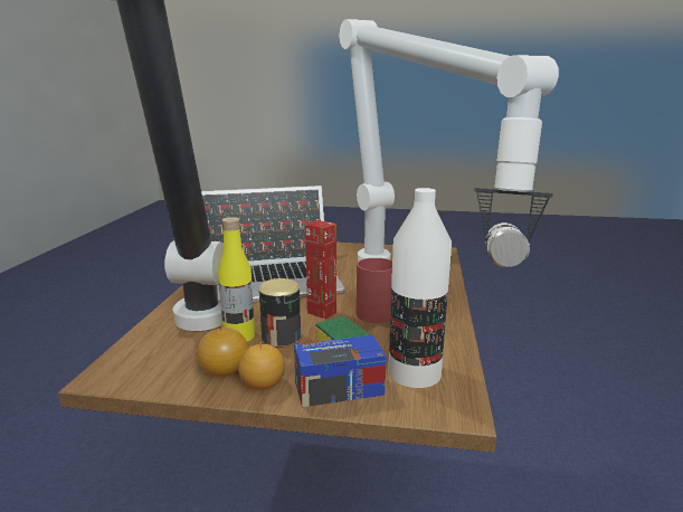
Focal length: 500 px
Q: The box at (321, 268) and the can at (280, 312): distance, in millimeters? A rough figure will do.
A: 145 millimetres.
Q: Which is the more faraway one, the can at (280, 312) or point (10, 410)?
A: Point (10, 410).
Q: Roughly how far is point (304, 221) from point (104, 397) in the actual scene, in millimeters? A rough figure will do.
A: 683 millimetres.
Q: Please report the distance between the lens and the box at (321, 268). In millimeters, please. A rough figure will do.
A: 990 millimetres.
Q: How much more remote from the camera is point (566, 485) than point (375, 306), in millimeters? A rough figure will do.
A: 731 millimetres.
